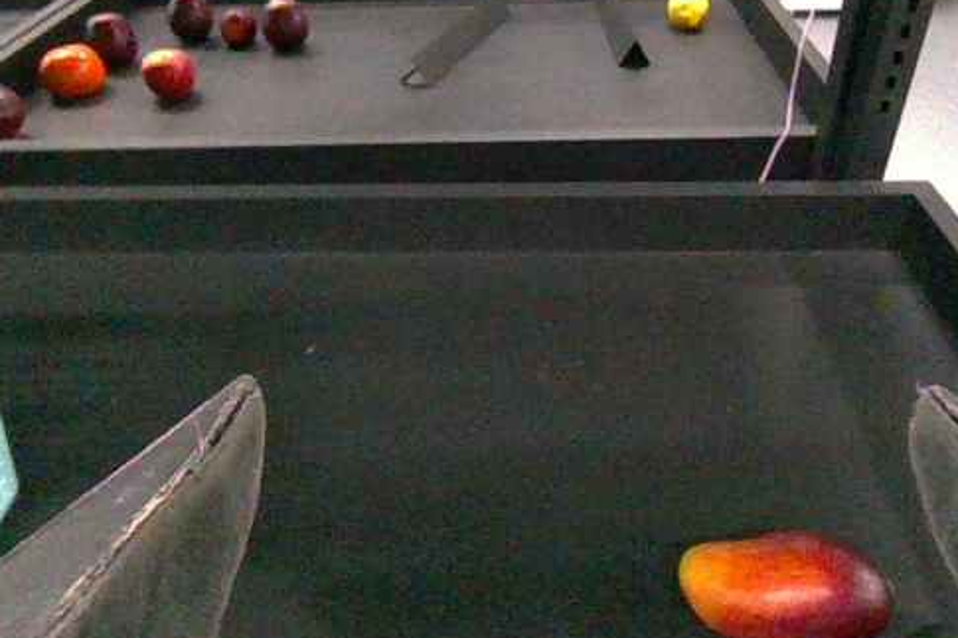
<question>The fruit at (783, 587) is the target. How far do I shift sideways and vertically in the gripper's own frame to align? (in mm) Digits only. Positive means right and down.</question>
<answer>(146, 343)</answer>
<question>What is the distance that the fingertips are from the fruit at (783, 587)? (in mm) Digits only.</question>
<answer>433</answer>
